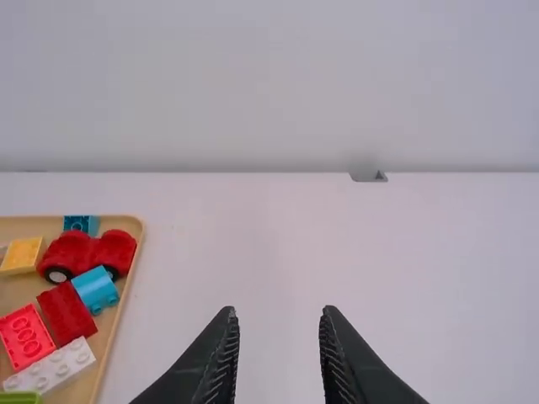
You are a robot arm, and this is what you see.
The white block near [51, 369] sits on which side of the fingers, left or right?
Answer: left
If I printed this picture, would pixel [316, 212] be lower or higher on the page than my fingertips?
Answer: higher
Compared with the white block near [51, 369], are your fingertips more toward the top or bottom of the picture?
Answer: top
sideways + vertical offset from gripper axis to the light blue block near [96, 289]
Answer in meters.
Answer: left: 0.183 m / down: 0.149 m
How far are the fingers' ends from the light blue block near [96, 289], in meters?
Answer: approximately 0.303 m
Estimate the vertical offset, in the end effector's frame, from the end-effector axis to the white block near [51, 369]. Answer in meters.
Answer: down: 0.179 m
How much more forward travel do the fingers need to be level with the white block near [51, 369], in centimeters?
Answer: approximately 12.1 cm
